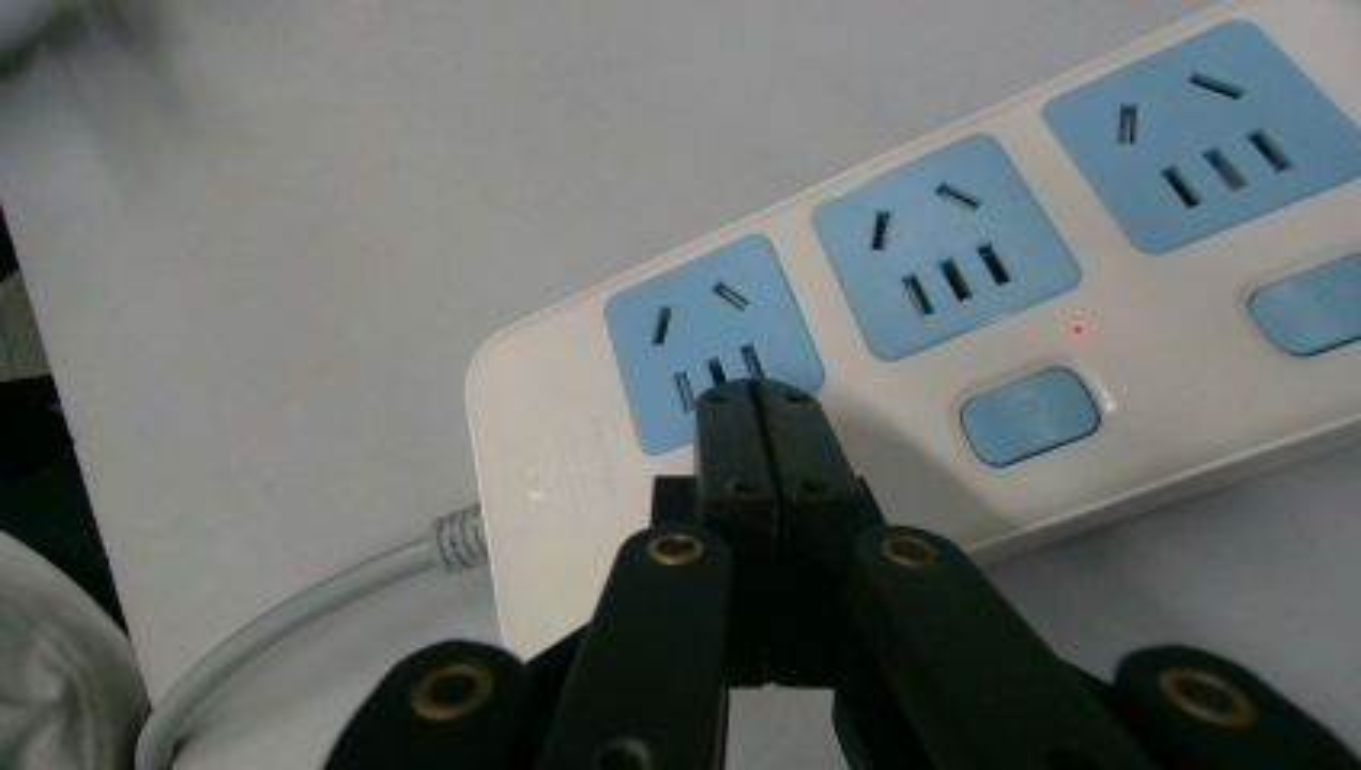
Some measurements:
<question>Suppose the picture is rotated 270 degrees counterclockwise. Is the power strip then in the bottom or top half?</question>
<answer>bottom</answer>
<question>Cropping away the half of the image without the power strip, which half would be kept, right or left?</question>
<answer>right</answer>
<question>Could the gripper sweep through the whole left half of the photo and hit the blue button at (x=1031, y=415)?</question>
<answer>no</answer>
